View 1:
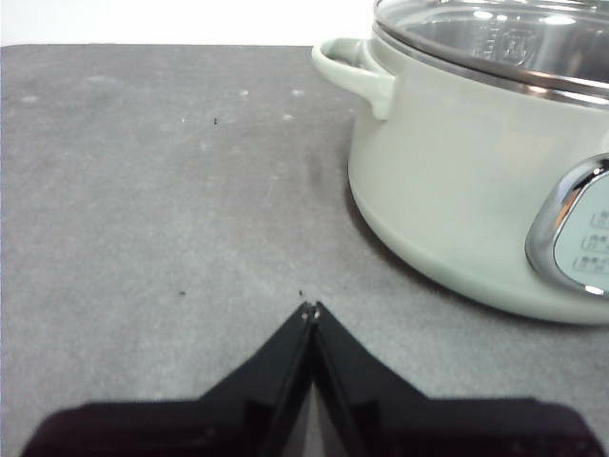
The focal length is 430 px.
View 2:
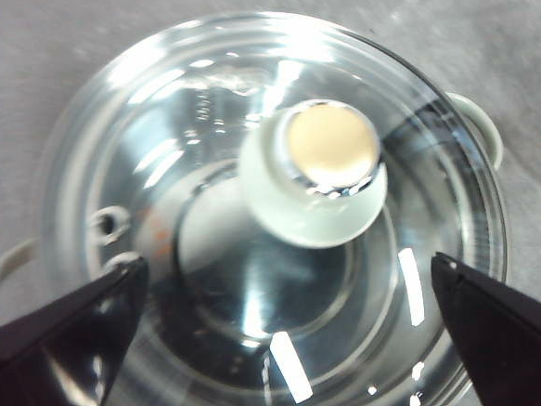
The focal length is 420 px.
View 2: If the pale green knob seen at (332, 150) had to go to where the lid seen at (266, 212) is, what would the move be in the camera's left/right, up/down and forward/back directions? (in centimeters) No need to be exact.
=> left: 3 cm, down: 3 cm, forward: 1 cm
